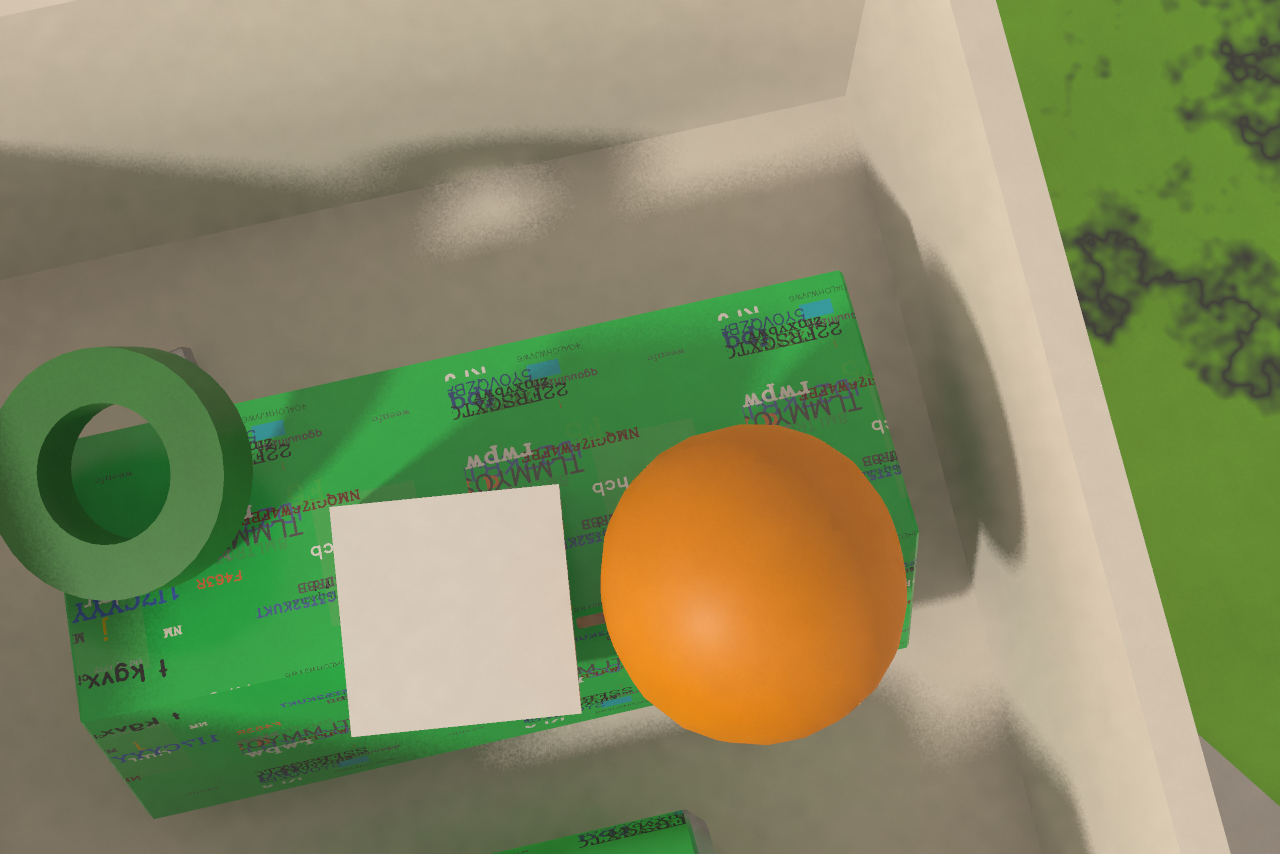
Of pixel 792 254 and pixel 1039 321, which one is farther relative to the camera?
pixel 792 254

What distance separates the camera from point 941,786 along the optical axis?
67.3 centimetres

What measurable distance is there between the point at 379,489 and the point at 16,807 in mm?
145

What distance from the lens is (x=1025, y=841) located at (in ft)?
2.196

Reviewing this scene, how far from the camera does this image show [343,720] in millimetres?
621

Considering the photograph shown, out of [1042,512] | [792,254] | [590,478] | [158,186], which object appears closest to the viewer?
[1042,512]

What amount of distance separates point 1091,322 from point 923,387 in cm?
5.2

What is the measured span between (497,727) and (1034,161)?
0.682 feet

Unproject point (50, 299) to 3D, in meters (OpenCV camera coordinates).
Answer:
(-0.160, -0.035, 0.703)

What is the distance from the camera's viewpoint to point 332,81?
620mm

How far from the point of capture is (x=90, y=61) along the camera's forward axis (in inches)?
22.69

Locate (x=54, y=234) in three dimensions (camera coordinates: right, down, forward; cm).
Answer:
(-15.3, -5.0, 67.9)

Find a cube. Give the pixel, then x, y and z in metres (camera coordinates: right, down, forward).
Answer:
(455, 610), at (-0.040, 0.039, 0.556)

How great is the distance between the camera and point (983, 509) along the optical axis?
0.641m

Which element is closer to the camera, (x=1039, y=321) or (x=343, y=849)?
(x=1039, y=321)

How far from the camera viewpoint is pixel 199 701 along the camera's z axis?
0.592 metres

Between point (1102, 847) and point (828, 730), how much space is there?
0.109m

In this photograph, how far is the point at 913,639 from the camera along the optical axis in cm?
68.1
